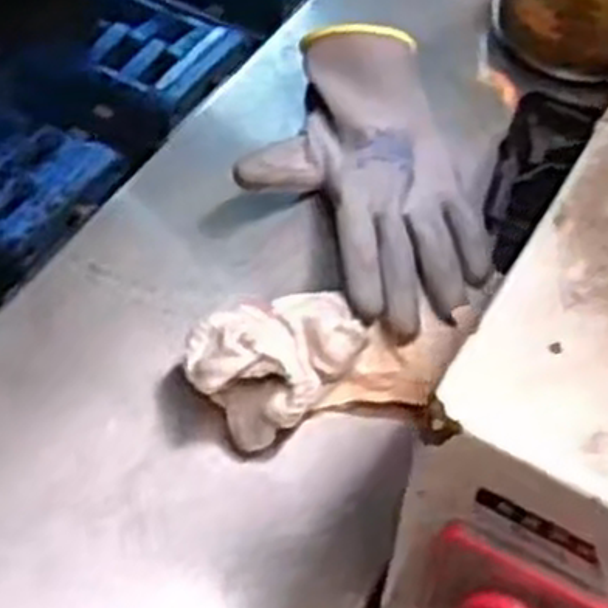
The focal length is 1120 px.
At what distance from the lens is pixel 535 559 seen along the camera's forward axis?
0.376 meters

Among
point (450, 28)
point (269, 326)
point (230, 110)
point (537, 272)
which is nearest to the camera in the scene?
point (537, 272)

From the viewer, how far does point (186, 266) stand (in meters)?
0.588

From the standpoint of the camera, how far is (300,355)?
0.507 meters

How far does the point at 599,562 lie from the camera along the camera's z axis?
0.363m

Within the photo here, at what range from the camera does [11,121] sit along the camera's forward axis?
2.263 ft

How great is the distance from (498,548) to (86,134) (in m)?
0.408

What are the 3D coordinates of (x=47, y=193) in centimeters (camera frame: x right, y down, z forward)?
(-14.8, -6.4, 64.6)

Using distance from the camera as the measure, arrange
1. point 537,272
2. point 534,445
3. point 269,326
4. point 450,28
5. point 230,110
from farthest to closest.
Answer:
point 450,28 → point 230,110 → point 269,326 → point 537,272 → point 534,445

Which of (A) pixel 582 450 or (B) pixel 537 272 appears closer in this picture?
(A) pixel 582 450

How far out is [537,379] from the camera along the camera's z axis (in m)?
0.365

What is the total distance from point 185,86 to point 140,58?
4.2 centimetres

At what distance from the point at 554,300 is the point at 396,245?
18.6 cm

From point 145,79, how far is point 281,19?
108 millimetres

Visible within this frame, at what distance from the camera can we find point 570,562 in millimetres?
369

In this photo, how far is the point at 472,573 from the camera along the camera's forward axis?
1.297 ft

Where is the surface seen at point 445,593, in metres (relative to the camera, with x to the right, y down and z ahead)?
(0.051, 0.104, 0.415)

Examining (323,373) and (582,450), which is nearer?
(582,450)

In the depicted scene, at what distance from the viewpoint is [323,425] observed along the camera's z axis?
53.2 centimetres

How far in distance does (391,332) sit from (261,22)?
0.303m

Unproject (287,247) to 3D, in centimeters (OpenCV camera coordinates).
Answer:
(-0.9, -3.1, 60.0)

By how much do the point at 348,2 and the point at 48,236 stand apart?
27.9 centimetres
